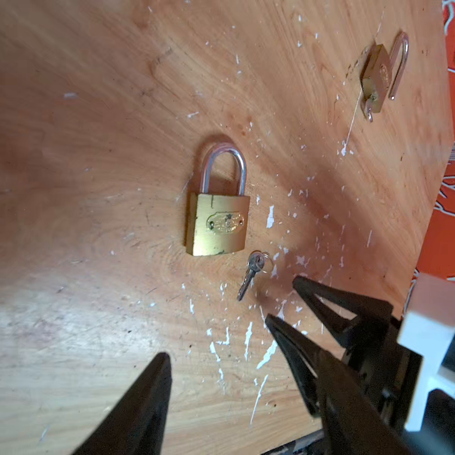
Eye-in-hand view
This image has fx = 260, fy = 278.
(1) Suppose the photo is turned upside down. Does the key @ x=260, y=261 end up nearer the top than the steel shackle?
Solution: yes
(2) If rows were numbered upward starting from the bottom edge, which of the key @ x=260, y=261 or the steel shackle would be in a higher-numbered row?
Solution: the steel shackle
